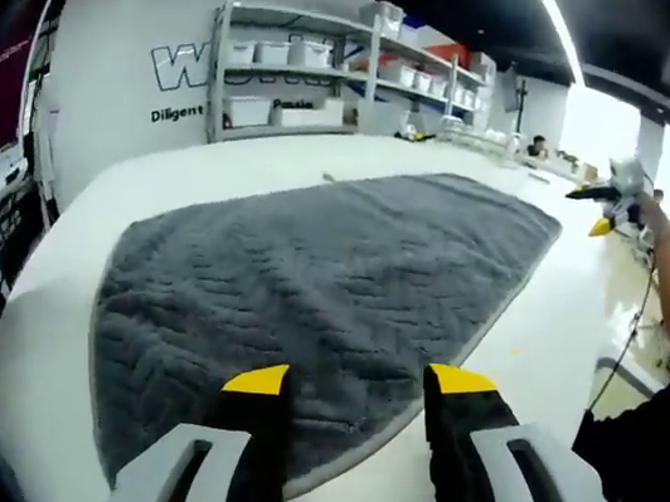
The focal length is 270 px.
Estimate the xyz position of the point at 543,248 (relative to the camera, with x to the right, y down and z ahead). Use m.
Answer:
(0.298, -0.004, 0.299)

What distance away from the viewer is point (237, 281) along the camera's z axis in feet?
0.667

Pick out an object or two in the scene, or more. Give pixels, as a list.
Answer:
- white table (49,366)

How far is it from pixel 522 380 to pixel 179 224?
1.204 feet

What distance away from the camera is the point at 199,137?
7.259ft

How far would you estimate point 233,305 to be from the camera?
18.1cm

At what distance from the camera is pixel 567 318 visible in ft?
0.582

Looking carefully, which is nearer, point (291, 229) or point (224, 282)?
point (224, 282)

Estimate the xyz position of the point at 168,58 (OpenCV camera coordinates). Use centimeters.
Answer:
(-158.9, -175.0, 161.0)

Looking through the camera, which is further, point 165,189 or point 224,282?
point 165,189

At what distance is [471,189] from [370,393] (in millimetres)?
503

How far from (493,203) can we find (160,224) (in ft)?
1.785

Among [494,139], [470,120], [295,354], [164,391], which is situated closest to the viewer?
[164,391]

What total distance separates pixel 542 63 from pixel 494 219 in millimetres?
6112

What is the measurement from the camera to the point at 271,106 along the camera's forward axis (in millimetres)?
2488

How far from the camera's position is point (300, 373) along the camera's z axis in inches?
5.40

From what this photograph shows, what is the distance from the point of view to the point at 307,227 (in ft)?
0.954

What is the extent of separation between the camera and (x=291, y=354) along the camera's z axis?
148 millimetres
